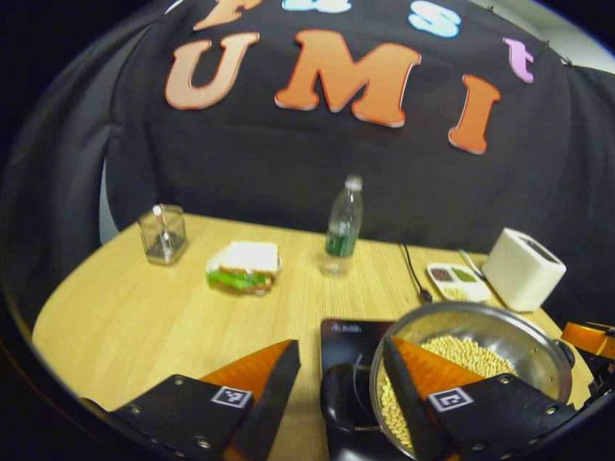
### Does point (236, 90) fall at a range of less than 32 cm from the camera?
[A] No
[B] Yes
A

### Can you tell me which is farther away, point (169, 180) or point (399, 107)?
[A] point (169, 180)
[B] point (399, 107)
A

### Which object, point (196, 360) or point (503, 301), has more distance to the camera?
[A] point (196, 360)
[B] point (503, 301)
B

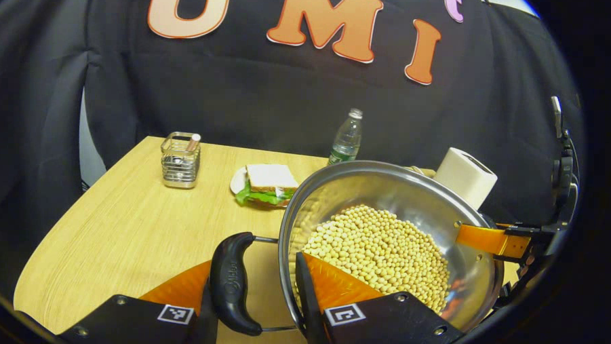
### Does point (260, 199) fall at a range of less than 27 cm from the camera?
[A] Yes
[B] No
B

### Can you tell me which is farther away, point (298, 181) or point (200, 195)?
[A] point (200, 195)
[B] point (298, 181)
B

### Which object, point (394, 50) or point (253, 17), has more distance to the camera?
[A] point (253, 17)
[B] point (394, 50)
B

